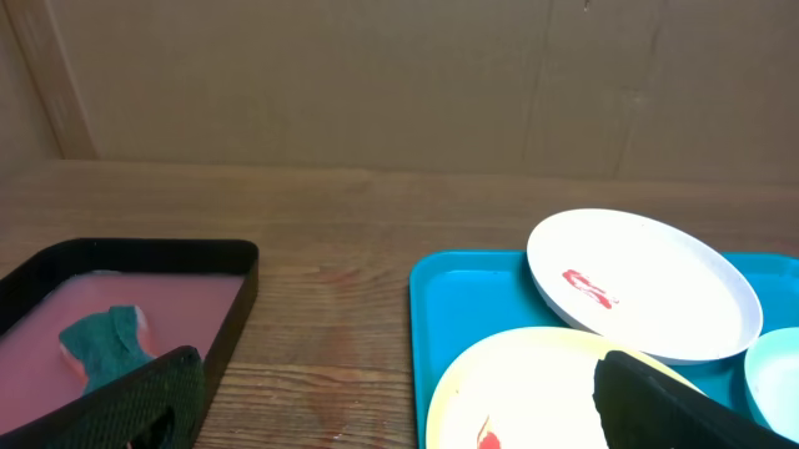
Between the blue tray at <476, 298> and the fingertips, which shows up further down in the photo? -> the fingertips
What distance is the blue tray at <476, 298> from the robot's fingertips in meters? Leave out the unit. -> 0.276
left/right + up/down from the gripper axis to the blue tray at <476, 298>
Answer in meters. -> right 0.067, then down 0.145
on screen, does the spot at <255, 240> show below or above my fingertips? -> above
